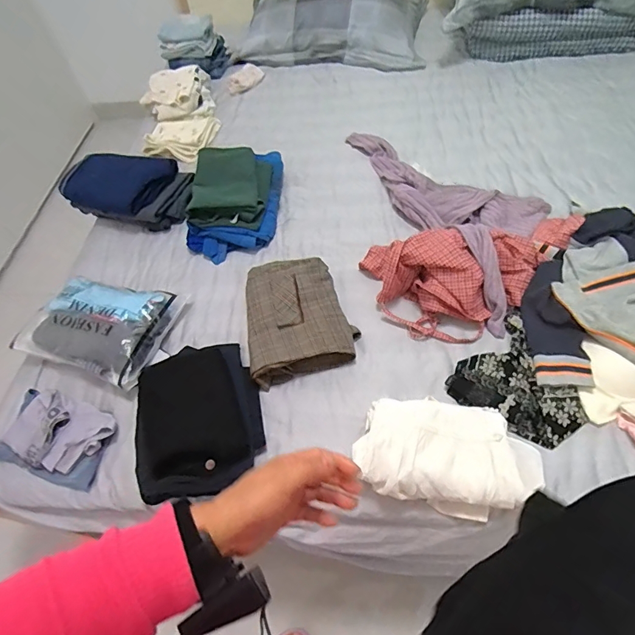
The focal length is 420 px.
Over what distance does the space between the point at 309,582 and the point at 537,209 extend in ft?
5.376

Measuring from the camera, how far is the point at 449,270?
0.880 m

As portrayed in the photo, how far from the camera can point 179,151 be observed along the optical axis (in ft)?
4.472

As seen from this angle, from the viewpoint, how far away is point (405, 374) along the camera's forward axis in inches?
34.60

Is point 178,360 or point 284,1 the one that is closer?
point 178,360

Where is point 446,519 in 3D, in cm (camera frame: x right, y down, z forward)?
(21.8, 34.1, 71.9)

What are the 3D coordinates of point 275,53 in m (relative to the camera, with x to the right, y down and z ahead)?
(-0.165, -1.026, 1.653)

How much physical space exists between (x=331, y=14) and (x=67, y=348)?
5.015 ft

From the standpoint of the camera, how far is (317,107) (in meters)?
1.496

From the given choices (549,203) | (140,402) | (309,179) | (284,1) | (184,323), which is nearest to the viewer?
(140,402)

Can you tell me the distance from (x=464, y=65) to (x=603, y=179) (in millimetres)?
749

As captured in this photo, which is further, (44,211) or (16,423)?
(44,211)

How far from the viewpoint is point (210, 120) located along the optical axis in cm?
147.8

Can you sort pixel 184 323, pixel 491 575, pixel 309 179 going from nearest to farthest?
1. pixel 491 575
2. pixel 184 323
3. pixel 309 179

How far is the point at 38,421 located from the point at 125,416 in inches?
6.62

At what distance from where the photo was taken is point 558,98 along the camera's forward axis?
4.559 feet

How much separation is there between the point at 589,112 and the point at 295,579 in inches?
79.14

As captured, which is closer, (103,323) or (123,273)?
(103,323)

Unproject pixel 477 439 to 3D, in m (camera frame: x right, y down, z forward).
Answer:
(0.267, 0.203, 0.709)

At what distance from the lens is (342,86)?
1.556 meters

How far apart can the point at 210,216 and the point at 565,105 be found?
1181 millimetres

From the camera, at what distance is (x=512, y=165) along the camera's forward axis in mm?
1206

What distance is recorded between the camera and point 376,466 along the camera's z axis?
69.2cm
